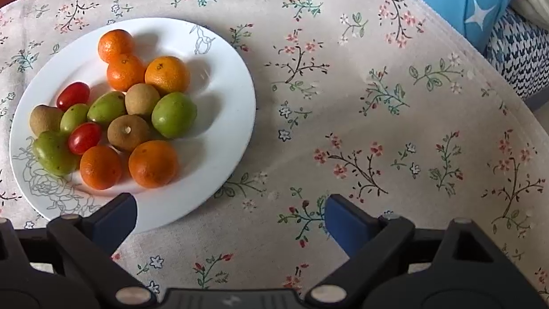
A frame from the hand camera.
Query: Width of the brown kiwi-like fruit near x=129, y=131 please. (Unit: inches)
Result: Best guess: 1 inch.
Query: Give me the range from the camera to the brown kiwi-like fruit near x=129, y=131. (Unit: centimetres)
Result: Approximately 22 centimetres.
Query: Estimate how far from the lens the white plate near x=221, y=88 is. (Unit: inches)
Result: About 10 inches from the camera.
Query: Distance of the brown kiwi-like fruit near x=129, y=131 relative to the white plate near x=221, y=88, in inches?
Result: That's roughly 3 inches.
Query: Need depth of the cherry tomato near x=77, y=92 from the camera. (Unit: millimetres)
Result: 249 millimetres or so.
